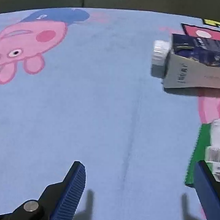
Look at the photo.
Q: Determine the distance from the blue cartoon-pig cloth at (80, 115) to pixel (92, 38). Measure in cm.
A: 14.1
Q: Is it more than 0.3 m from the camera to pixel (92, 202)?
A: no
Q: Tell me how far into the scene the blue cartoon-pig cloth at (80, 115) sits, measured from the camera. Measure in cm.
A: 19.9
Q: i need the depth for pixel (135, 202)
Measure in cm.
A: 14.7
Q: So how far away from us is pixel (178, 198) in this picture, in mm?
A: 147
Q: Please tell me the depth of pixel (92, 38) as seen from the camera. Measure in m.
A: 0.290
